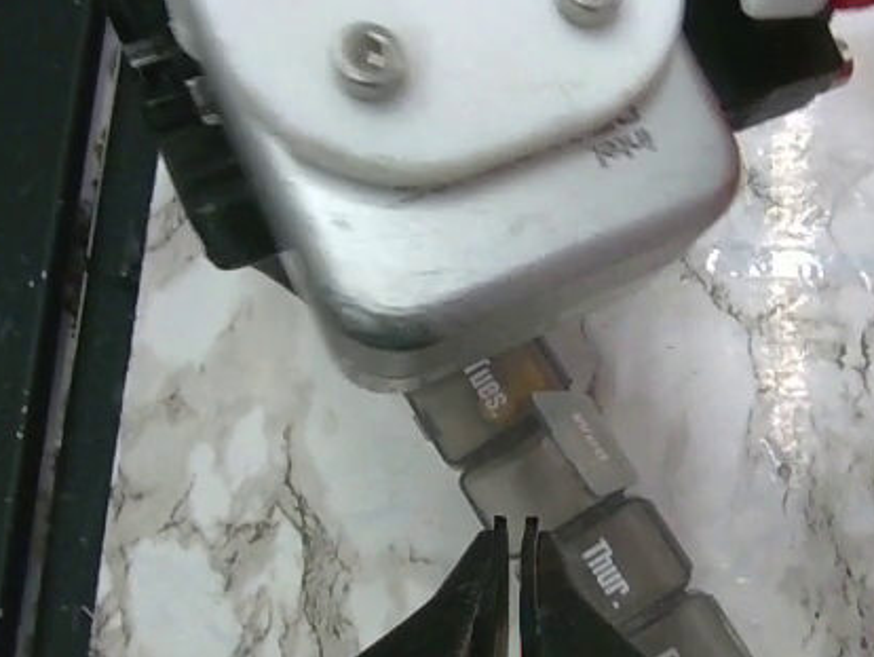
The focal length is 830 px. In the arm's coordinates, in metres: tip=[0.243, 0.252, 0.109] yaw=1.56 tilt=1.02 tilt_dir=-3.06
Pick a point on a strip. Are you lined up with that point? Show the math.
Strip: pixel (630, 569)
Where the gripper would land if lowered straight down: (576, 558)
Gap right in the image ~ 0.017 m
Gap up in the image ~ -0.003 m
Image right, in the arm's axes = (cos(yaw), sin(yaw)) = (cos(1.56), sin(1.56)) = (0.011, 1.000)
Image up, in the arm's axes = (-sin(yaw), cos(yaw)) = (-1.000, 0.011)
Move = gap right * image right + gap up * image up = 0.017 * (0.011, 1.000) + (-0.003) * (-1.000, 0.011) = (0.003, 0.017) m
Target = tip + move = (0.243, 0.252) + (0.003, 0.017) = (0.246, 0.269) m
Distance to move = sqrt(0.003**2 + 0.017**2) = 0.017 m
Lined up (within 0.02 m)? 0.017 < 0.02, so yes
